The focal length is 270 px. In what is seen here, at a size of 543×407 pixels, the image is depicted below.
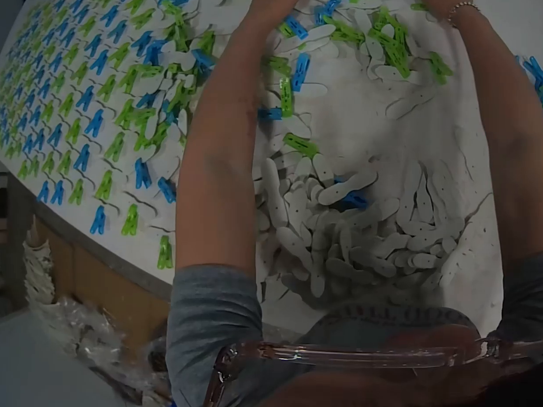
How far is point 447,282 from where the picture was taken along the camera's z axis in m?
0.33

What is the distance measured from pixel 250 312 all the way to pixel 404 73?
13.96 inches

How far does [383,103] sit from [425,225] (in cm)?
18.4

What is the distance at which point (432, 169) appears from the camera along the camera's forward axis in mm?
329

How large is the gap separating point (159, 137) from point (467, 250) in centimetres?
50.6

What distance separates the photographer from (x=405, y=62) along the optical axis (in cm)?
31.7

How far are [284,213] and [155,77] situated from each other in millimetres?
317

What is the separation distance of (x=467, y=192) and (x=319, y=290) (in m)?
0.26

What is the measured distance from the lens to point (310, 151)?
34.4cm

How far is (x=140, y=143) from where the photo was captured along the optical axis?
1.281 feet

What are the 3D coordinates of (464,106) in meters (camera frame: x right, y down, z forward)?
(0.284, -0.148, 0.312)

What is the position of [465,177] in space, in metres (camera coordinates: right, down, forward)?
(0.281, -0.037, 0.320)

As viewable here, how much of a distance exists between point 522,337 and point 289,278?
270mm

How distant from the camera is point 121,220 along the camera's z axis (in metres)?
0.43

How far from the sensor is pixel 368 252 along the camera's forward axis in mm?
335

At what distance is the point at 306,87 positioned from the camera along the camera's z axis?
358 millimetres

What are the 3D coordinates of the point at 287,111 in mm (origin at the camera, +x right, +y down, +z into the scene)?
(19, -122, 346)

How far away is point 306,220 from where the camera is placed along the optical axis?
1.086ft
